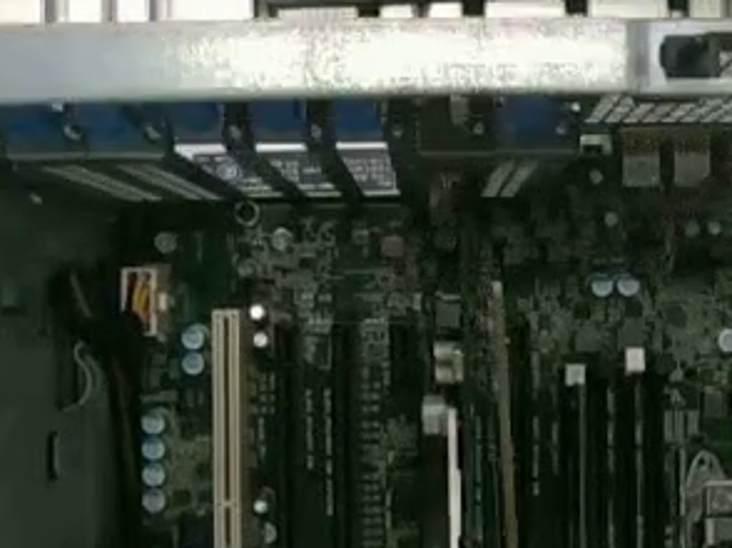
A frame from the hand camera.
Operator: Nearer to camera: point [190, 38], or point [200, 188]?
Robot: point [190, 38]
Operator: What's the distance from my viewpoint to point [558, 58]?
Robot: 21 cm
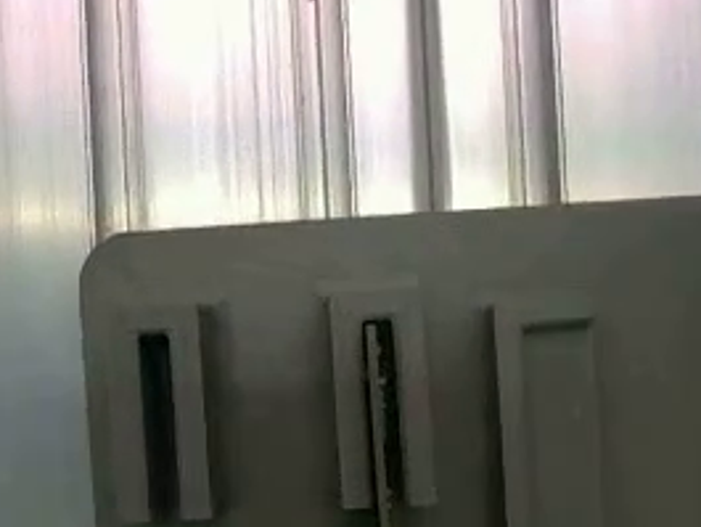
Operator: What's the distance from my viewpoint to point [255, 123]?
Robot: 20 cm
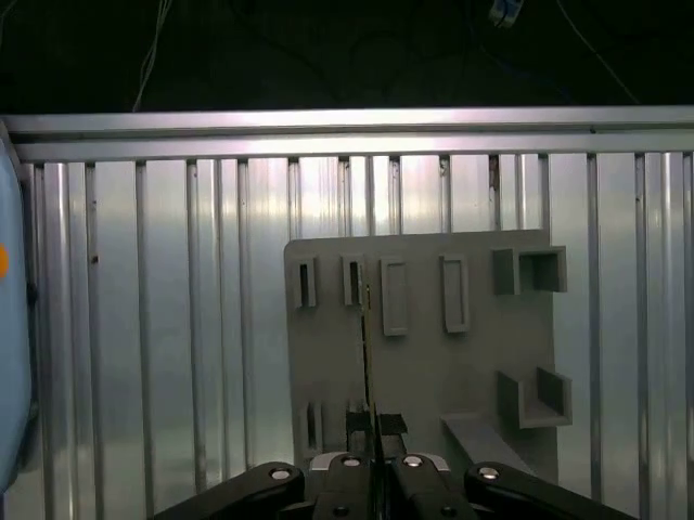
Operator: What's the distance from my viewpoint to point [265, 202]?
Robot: 34 cm
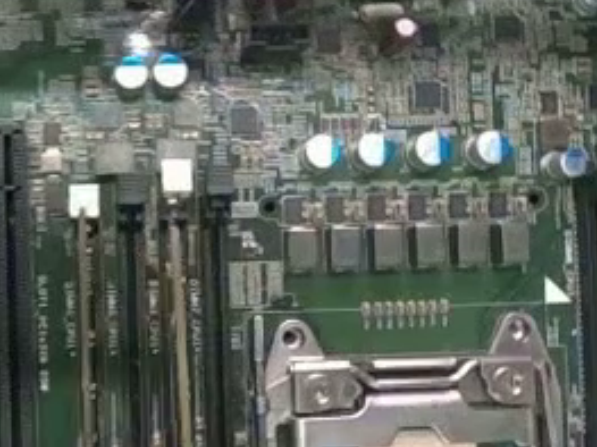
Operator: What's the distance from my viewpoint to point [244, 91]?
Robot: 22 cm
